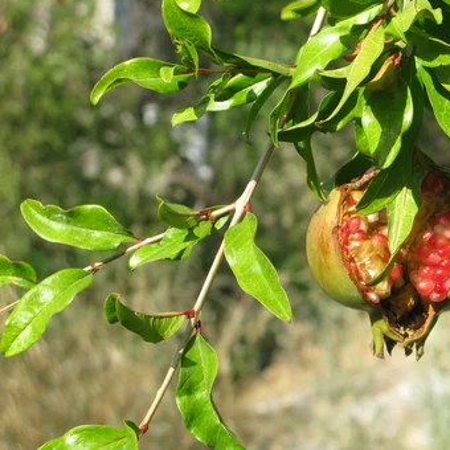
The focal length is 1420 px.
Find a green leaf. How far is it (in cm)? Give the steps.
Location: (76, 226)
Edge pixels: (23, 215), (135, 240)
Size in pixels = √((135 − 23)² + (240 − 215)²) = 115 px
Actual size ≈ 5.1 cm
Depth = focal length × actual size ÷ size in pixels = 1420 × 5.1 ÷ 115 = 63.0 cm
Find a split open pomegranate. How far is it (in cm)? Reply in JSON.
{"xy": [408, 271], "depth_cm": 63.5}
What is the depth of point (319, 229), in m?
0.640
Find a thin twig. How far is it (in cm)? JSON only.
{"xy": [234, 219], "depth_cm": 61.7}
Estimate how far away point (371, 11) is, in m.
0.595
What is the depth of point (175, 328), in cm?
61.4
